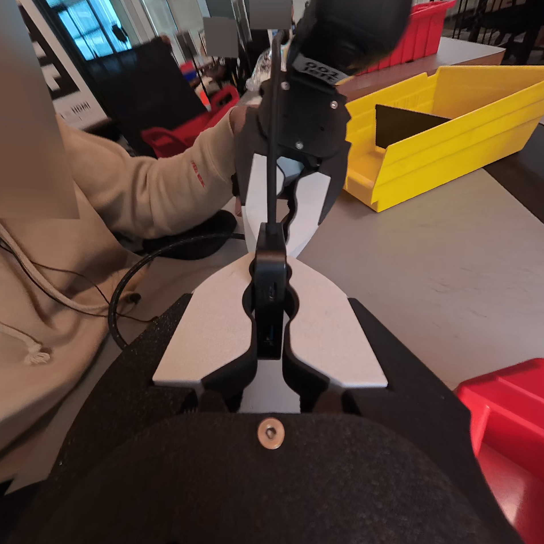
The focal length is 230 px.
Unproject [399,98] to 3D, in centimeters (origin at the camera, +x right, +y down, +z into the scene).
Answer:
(24.7, -33.6, 44.5)

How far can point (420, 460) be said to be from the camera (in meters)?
0.046

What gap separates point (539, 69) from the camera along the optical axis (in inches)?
12.61

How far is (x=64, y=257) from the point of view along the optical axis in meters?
0.294

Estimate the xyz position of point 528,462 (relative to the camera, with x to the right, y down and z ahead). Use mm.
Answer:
(158, 117, 141)

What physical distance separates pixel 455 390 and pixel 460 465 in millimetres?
132

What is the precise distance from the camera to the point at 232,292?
0.096 metres

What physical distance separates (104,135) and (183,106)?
0.541 m

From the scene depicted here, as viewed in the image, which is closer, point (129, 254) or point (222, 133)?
point (222, 133)

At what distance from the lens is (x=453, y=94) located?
0.431 meters

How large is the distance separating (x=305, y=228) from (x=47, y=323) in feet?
1.039

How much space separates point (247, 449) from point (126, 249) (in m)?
0.496

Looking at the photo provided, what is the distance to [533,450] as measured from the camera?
133mm

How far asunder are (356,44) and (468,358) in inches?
9.51

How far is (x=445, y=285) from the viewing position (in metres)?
0.249

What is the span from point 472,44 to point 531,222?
74.3 cm

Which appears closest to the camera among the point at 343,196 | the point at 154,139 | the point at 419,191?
the point at 419,191

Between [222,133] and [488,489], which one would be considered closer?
[488,489]

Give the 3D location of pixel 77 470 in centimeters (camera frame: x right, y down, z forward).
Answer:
(-3.9, 4.0, 4.7)

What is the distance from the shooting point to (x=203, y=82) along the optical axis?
370.2cm

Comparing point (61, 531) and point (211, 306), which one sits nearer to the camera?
point (61, 531)

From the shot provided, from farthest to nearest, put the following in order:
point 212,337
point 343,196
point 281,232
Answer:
1. point 343,196
2. point 281,232
3. point 212,337

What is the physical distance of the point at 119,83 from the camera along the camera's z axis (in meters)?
0.897
